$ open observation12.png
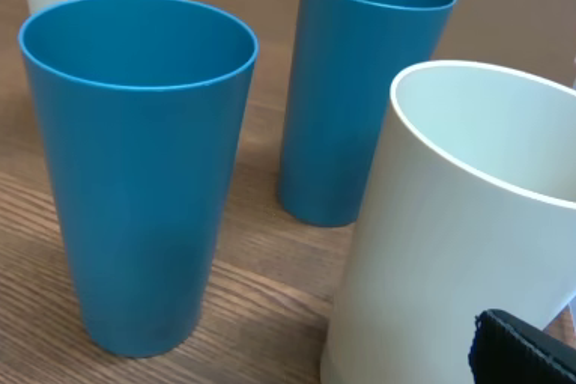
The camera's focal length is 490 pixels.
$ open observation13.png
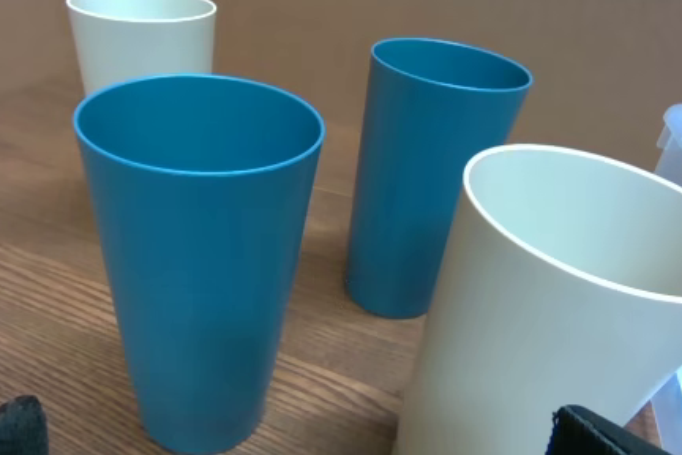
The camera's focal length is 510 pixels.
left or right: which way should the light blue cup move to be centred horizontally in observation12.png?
Right
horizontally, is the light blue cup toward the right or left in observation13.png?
Left
